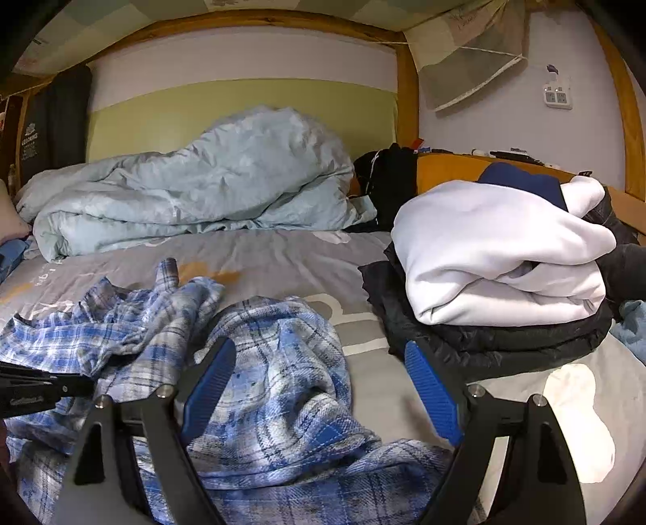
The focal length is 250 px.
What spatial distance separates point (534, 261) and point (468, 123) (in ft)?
2.776

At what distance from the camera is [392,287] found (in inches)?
8.38

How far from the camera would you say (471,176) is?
1.740ft

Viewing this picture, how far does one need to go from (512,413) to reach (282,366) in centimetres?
11.3

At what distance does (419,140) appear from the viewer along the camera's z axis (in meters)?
0.915

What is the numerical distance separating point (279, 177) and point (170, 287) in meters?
0.382

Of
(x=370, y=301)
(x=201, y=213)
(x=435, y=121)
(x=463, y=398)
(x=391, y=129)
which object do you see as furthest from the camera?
(x=391, y=129)

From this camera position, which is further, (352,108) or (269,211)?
(352,108)

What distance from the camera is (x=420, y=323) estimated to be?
0.552ft

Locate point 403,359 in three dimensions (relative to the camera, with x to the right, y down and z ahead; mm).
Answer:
(69, 72, 192)

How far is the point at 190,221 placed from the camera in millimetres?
517

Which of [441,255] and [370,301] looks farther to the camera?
[370,301]

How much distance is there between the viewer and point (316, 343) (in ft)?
0.552

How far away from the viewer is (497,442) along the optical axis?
0.102m

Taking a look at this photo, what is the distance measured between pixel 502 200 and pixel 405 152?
2.311 ft

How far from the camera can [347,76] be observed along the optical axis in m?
0.789

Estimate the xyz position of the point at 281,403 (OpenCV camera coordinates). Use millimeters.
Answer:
(-20, 64, 109)

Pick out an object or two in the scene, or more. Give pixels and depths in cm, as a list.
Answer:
- folded white garment (501, 250): 12.5 cm
- pale blue duvet (201, 189): 50.1 cm
